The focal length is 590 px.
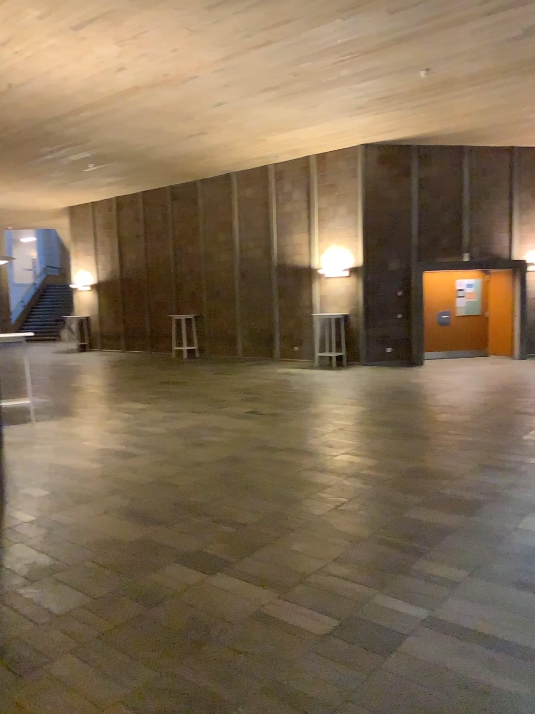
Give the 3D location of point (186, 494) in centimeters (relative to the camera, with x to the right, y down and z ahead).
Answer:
(-63, 114, 468)

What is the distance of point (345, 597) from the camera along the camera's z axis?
306 centimetres

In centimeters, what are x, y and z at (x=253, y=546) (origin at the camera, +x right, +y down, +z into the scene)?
(-8, 123, 370)

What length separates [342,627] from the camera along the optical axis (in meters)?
2.78

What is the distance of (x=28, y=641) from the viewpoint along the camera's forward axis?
107 inches

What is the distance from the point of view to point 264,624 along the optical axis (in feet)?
9.23

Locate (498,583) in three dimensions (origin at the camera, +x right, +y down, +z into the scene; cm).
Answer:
(125, 125, 318)

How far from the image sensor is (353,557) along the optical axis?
3.52 metres

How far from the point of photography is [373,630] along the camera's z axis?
2.75 metres

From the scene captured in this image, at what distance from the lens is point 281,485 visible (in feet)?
15.9

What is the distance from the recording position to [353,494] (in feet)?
15.2

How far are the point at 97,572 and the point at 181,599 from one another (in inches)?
24.7

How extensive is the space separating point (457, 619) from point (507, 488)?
2106 mm

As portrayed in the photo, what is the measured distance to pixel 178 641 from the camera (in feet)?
8.86
